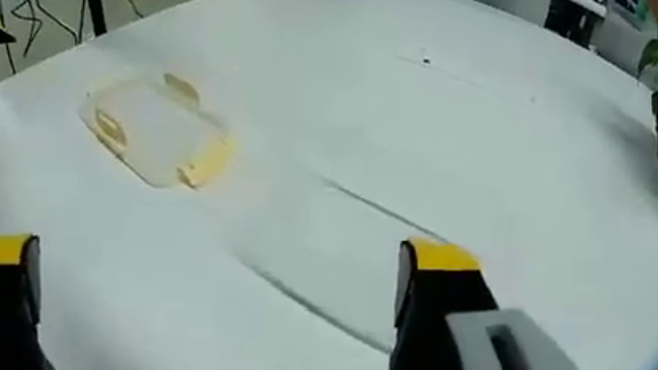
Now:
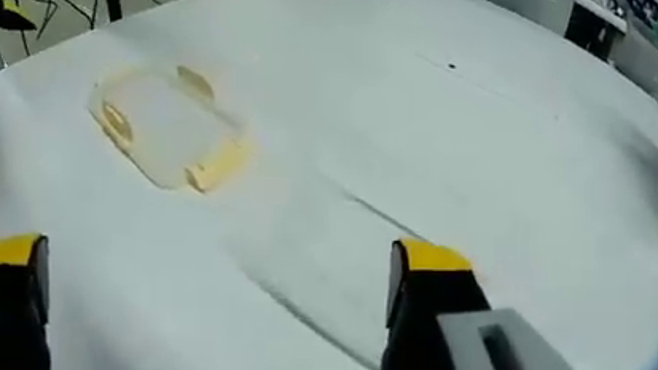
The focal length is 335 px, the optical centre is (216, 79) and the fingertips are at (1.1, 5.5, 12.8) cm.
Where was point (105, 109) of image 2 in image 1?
[98, 117]
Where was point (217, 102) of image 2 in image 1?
[202, 106]
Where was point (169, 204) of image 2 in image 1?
[162, 202]
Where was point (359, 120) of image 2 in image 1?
[341, 117]
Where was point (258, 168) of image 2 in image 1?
[246, 164]
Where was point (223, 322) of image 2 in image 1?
[222, 307]
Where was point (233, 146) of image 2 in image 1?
[221, 144]
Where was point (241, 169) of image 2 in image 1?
[229, 166]
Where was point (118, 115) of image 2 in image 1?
[111, 122]
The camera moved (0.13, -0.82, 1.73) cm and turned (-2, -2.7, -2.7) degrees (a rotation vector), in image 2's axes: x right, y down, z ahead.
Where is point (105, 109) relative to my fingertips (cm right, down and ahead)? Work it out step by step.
In image 1: (98, 117)
Lens distortion: small
Corrected for the turn = (98, 117) rotated by (2, 2.7, 2.7) degrees = (114, 100)
Parallax in x = 114 − 105 = 9 px, too small to triangulate
Depth ≈ 32.0 cm
Right of the camera ≈ -11.0 cm
Down from the camera ≈ 2.9 cm
Offset = (right, down, depth) − fingertips = (-11.0, 2.9, 32.0) − (1.1, 5.5, 12.8) = (-12.1, -2.6, 19.2) cm
Between the fingers? no
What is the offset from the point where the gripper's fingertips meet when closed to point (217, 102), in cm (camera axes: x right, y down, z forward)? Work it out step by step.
In image 1: (202, 106)
Lens distortion: small
Corrected for the turn = (202, 106) rotated by (2, 2.7, 2.7) degrees = (217, 94)
Parallax in y = 94 − 102 = -8 px, too small to triangulate
Depth ≈ 37.0 cm
Right of the camera = (x − centre x) × depth ÷ focal length = (217 − 216) × 37.0 ÷ 335 = 0.1 cm
Down from the camera = (y − centre y) × depth ÷ focal length = (102 − 79) × 37.0 ÷ 335 = 2.5 cm
Offset = (right, down, depth) − fingertips = (0.1, 2.5, 37.0) − (1.1, 5.5, 12.8) = (-1.0, -3.0, 24.2) cm
Between the fingers? no
